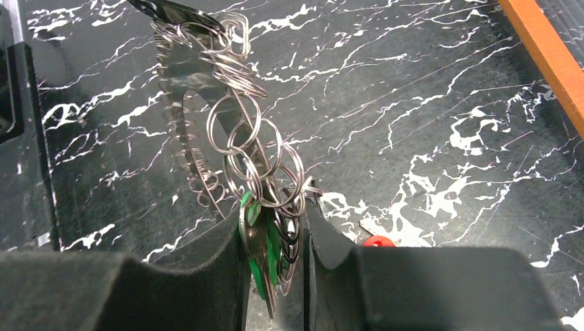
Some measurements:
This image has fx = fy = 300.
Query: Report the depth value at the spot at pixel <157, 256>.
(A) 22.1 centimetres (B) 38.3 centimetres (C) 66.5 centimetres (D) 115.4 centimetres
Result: (A)
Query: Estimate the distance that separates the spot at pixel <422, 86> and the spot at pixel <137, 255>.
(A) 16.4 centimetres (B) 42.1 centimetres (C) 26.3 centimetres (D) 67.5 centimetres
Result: (C)
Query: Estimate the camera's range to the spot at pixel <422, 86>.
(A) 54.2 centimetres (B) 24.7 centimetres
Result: (B)
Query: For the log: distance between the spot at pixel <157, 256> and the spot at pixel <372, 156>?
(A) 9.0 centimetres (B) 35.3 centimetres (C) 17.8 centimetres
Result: (C)
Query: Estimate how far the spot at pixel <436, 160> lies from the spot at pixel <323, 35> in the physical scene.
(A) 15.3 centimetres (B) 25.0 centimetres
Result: (A)
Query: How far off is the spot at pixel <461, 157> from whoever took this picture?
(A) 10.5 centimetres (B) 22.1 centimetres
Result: (B)
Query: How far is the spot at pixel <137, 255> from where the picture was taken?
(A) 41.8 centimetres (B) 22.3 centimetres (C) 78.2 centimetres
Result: (B)
